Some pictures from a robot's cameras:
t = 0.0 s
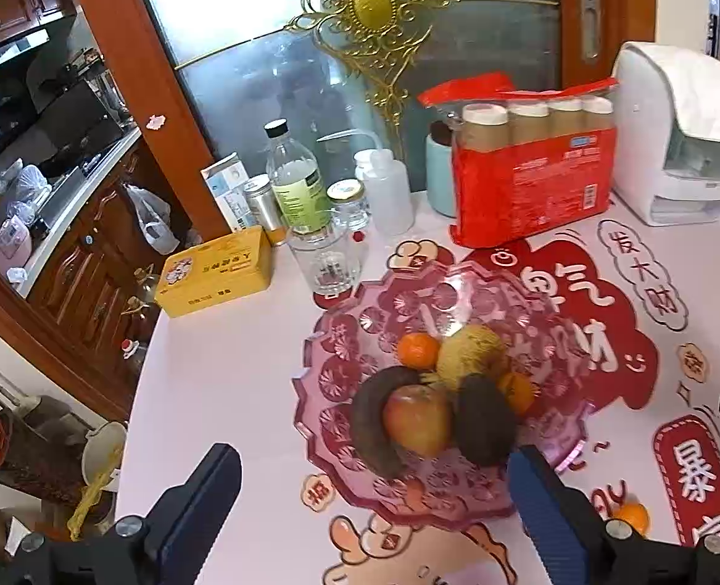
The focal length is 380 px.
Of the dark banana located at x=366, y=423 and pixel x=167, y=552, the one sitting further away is the dark banana located at x=366, y=423.
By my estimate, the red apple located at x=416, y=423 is thirty centimetres from the camera.
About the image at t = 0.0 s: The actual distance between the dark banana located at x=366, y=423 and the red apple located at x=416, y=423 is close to five centimetres.
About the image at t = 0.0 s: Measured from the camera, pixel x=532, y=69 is fifty-one centimetres away.
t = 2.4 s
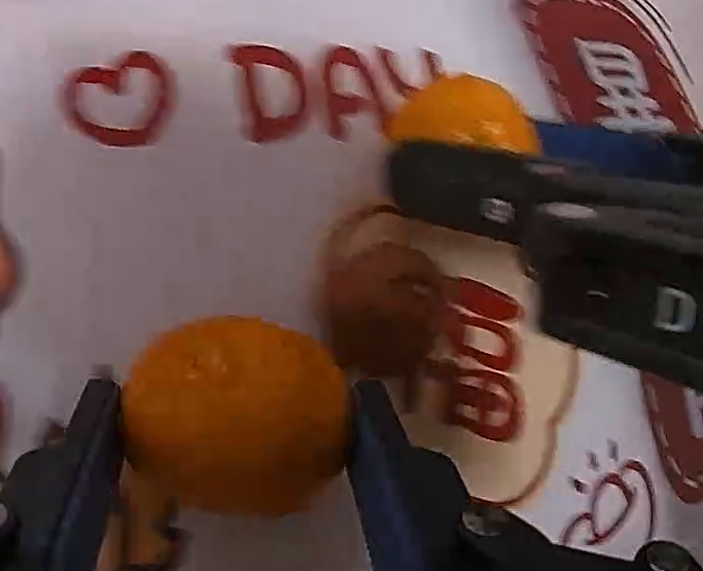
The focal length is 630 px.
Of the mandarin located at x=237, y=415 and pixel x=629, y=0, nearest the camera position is the mandarin located at x=237, y=415.
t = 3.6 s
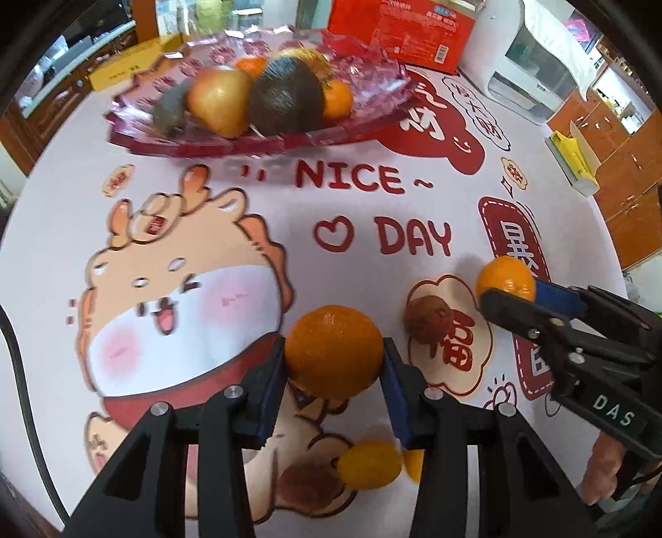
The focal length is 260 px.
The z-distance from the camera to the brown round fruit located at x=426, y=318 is fourteen centimetres.
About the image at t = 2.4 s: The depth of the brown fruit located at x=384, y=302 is fourteen centimetres.
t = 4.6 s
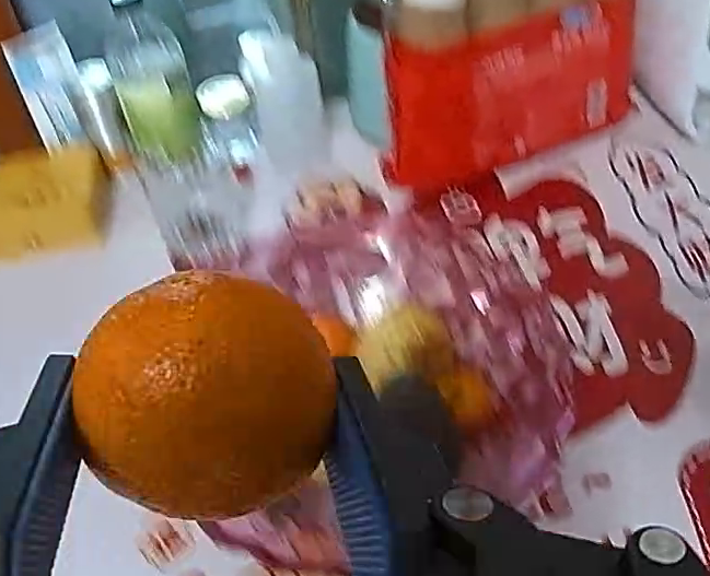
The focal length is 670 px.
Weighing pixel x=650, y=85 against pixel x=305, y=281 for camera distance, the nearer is pixel x=305, y=281.
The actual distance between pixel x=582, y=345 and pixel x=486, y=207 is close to seventeen centimetres.
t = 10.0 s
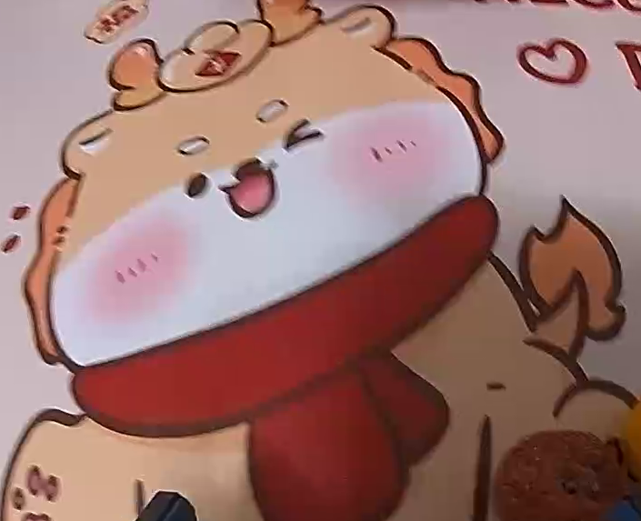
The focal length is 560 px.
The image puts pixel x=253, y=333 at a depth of seventeen centimetres.
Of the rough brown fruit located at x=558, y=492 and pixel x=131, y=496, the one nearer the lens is the rough brown fruit located at x=558, y=492.
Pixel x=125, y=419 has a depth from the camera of sixteen centimetres.
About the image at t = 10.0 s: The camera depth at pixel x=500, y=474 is twelve centimetres.
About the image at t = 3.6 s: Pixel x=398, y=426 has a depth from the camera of seven centimetres.
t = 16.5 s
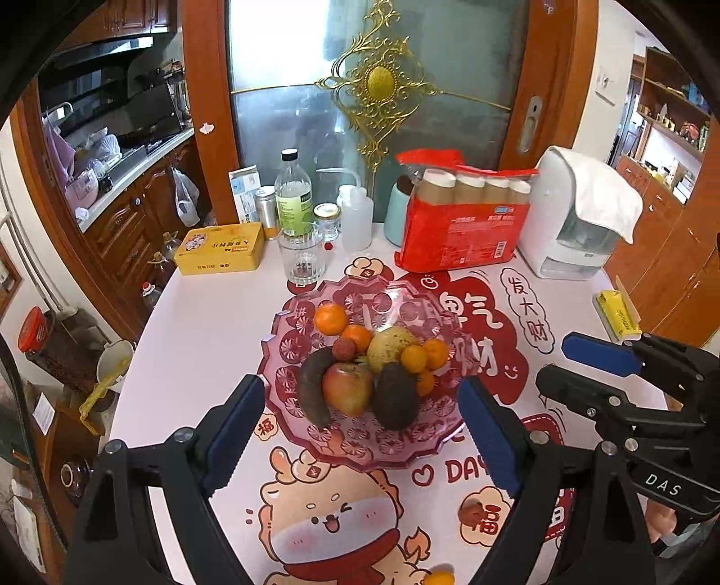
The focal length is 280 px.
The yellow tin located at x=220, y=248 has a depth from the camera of forty-nine centimetres.
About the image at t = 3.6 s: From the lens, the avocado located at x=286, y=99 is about fourteen centimetres away.
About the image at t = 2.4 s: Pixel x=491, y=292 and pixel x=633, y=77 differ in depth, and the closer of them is pixel x=491, y=292.
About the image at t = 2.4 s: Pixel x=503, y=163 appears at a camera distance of twelve centimetres.
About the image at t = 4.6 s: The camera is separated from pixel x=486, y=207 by sixty-one centimetres.
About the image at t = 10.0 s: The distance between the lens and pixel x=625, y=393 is fourteen centimetres.
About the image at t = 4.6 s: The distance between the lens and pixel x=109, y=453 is ten centimetres.
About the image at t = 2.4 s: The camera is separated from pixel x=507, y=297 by eighteen centimetres.
